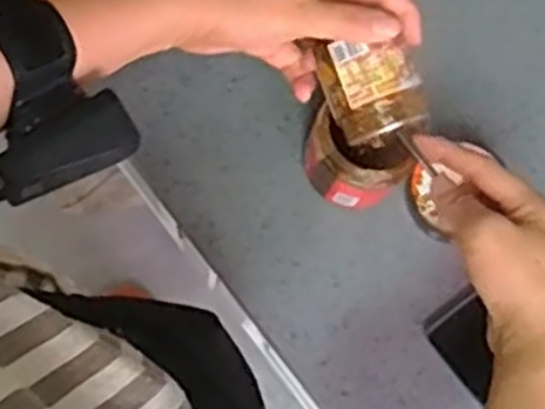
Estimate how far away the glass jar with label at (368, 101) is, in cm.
51.6
